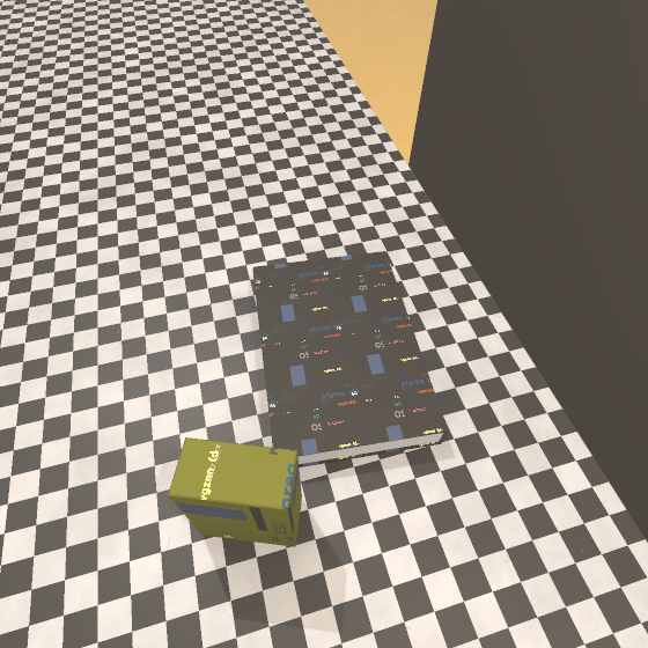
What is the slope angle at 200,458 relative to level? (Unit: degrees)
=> 0
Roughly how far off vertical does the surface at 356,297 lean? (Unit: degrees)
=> 90
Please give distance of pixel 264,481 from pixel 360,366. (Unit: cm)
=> 14
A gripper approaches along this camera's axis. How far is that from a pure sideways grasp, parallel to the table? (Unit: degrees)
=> 54
